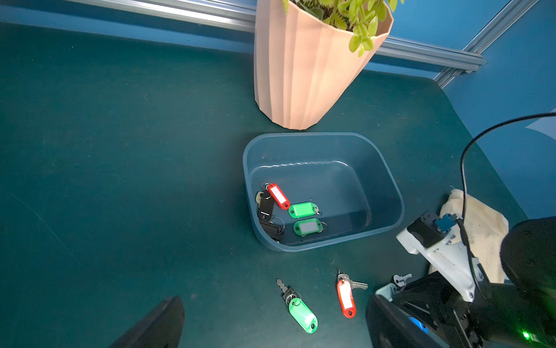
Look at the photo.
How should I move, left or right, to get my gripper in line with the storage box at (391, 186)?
right
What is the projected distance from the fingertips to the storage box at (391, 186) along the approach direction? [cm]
21.9 cm
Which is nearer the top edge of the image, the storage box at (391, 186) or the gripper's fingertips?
the storage box at (391, 186)
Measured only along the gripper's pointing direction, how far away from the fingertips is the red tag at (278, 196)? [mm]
199 mm
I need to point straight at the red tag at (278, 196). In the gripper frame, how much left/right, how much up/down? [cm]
right: 0.5 cm and down: 6.6 cm
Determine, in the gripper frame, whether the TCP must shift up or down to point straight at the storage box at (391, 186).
down
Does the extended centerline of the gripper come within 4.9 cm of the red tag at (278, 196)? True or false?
false
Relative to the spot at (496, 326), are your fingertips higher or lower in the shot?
higher
